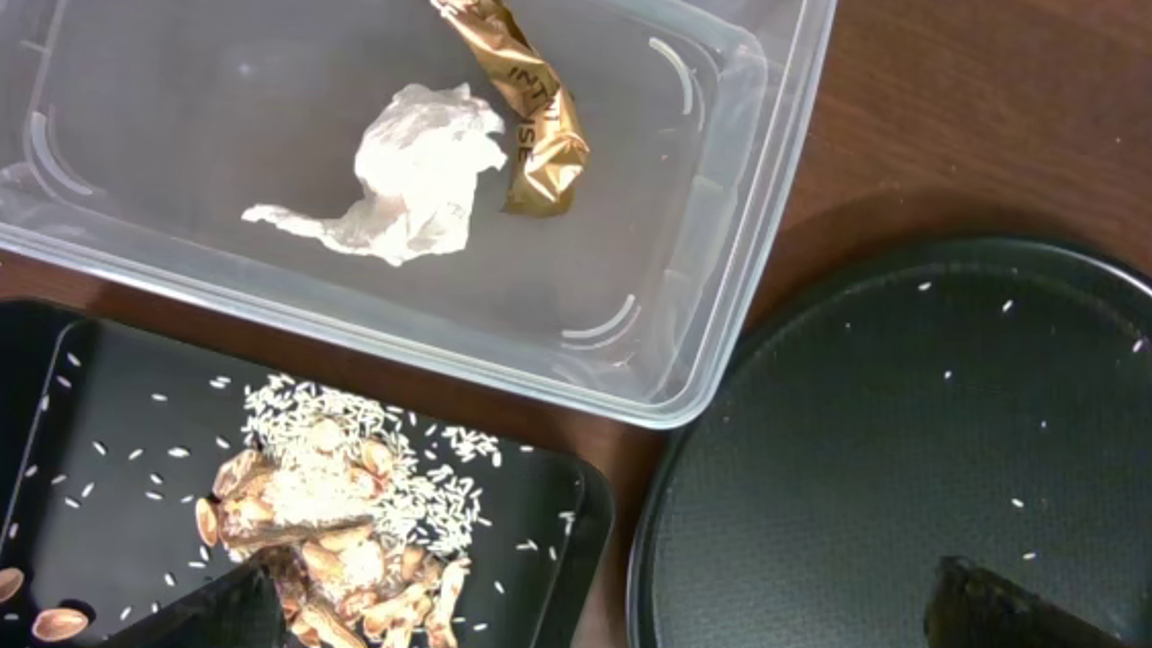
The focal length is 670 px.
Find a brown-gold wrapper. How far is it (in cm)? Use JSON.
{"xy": [552, 156], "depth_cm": 28.6}
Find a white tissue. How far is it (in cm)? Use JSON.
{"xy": [425, 154], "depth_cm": 26.1}
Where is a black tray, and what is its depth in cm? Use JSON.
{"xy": [99, 550], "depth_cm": 30.7}
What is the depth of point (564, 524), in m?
0.335
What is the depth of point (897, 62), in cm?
33.9
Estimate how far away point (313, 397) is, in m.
0.313
